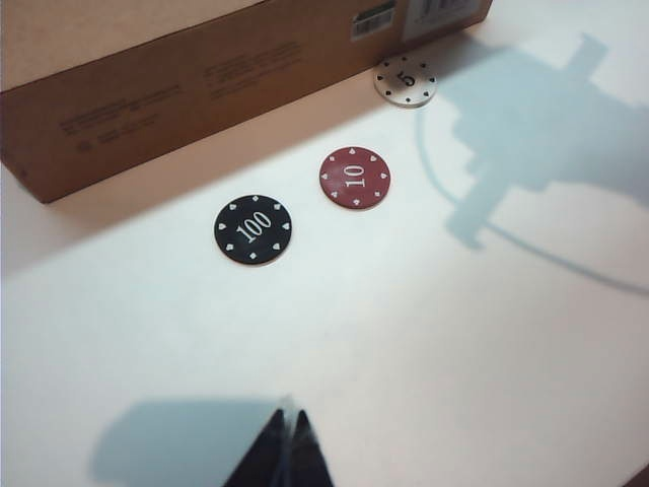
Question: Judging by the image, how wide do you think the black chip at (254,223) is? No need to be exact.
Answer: My estimate is 0.04 meters.

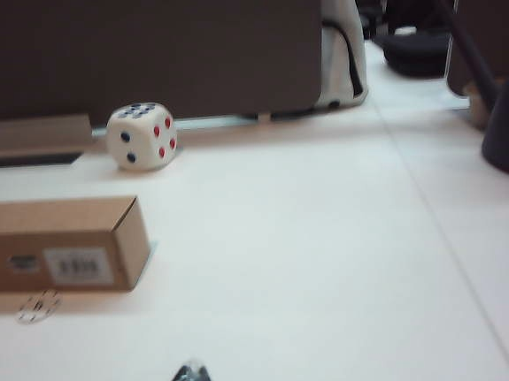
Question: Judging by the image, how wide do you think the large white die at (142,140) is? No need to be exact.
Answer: My estimate is 0.11 meters.

